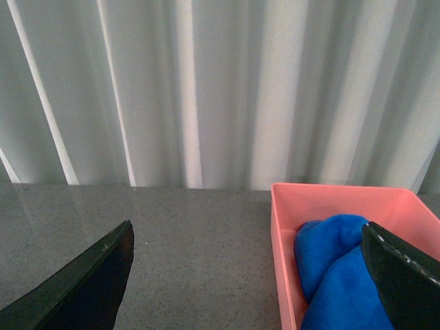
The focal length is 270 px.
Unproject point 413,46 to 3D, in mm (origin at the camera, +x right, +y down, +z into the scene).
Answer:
(361, -228, 507)

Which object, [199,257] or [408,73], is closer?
[199,257]

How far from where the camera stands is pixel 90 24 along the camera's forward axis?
0.525 m

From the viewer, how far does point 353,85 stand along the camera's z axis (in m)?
0.512

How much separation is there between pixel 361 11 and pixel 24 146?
768 millimetres

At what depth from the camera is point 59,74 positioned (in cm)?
55.2

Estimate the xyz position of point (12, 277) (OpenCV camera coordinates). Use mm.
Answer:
(-338, 178, 442)

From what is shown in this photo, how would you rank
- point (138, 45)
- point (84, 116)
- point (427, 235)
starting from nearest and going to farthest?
point (427, 235) < point (138, 45) < point (84, 116)

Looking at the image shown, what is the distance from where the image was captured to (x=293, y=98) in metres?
0.539

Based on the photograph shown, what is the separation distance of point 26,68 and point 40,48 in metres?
0.073

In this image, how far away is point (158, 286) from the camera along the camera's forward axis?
0.423m

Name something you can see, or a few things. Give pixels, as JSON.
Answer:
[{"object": "bin", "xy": [330, 196]}]

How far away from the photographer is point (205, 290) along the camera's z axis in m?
0.417

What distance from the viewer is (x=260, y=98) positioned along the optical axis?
0.554 metres

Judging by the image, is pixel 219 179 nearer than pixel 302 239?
No

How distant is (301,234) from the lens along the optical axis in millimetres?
442

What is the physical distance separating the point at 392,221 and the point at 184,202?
0.417 metres

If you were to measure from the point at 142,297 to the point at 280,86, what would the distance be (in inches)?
17.34
